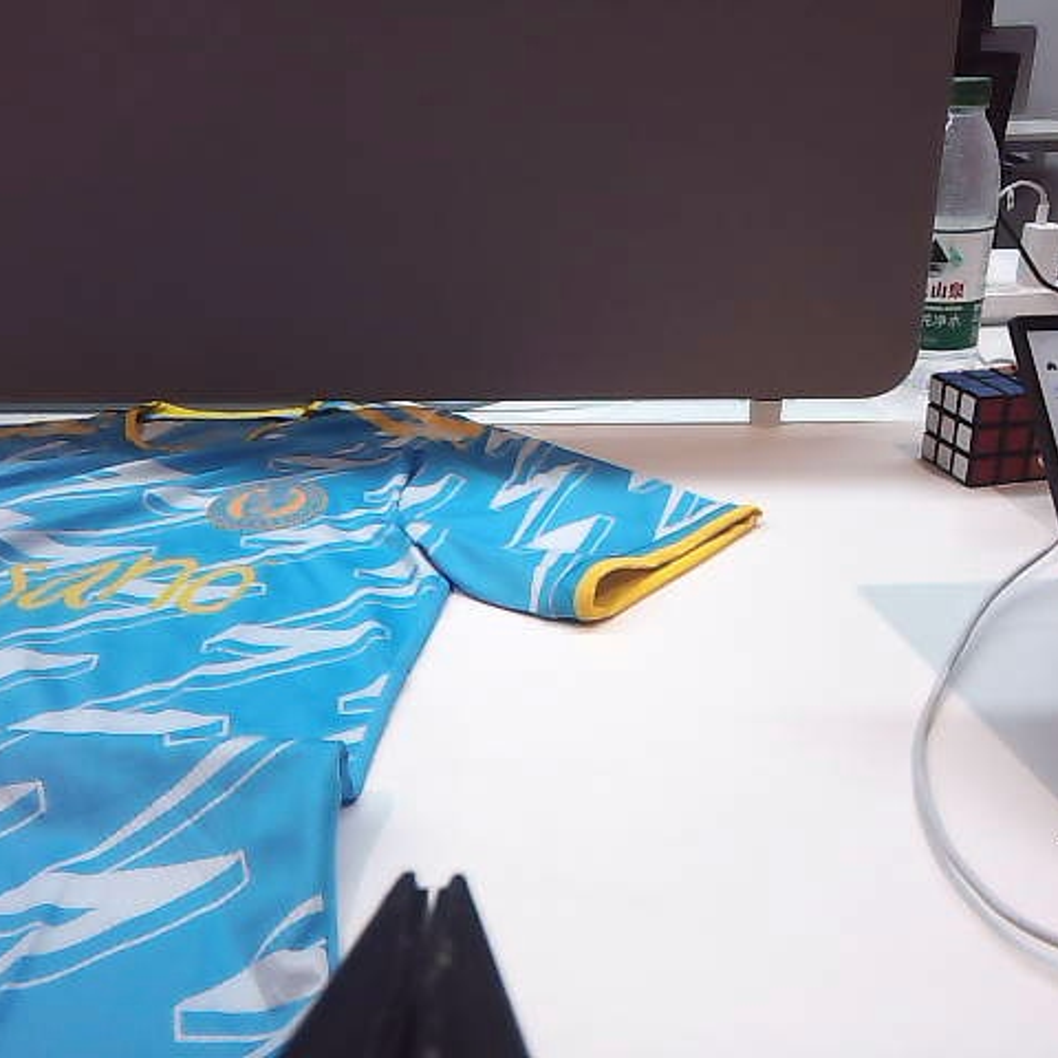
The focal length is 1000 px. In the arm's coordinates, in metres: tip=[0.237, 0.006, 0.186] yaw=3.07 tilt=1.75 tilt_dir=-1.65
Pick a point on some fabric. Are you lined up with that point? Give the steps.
Fabric: at (117, 655)
Spot straight below the gripper: below the picture
Gap right in the picture ≈ -0.197 m
Gap up in the picture ≈ 0.339 m
Picture right, in the arm's axes = (cos(yaw), sin(yaw)) = (cos(3.07), sin(3.07)) = (-0.997, 0.072)
Picture up, in the arm's axes = (-sin(yaw), cos(yaw)) = (-0.072, -0.997)
Move = gap right × picture right + gap up × picture up = -0.197 × (-0.997, 0.072) + 0.339 × (-0.072, -0.997) = (0.172, -0.352) m
Goal = tip + move = (0.237, 0.006) + (0.172, -0.352) = (0.409, -0.346) m
Distance to move = √(0.172² + (-0.352)²) = 0.392 m
Lined up (within 0.02 m)? 0.392 ≥ 0.02, so no
